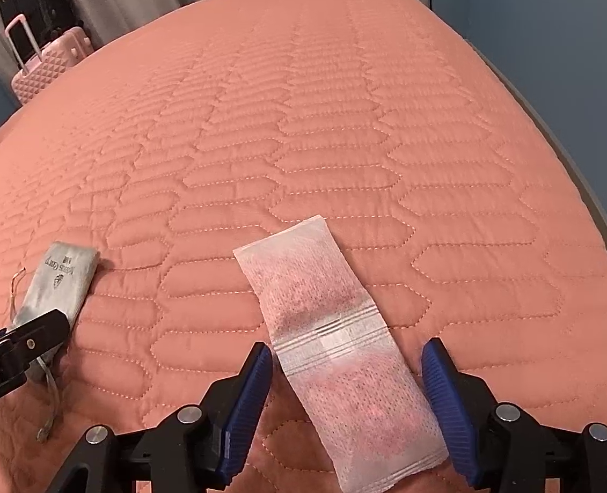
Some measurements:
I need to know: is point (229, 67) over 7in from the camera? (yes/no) yes
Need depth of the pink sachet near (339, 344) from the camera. 112mm
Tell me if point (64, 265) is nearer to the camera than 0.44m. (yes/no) yes
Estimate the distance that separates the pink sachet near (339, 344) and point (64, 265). 184mm
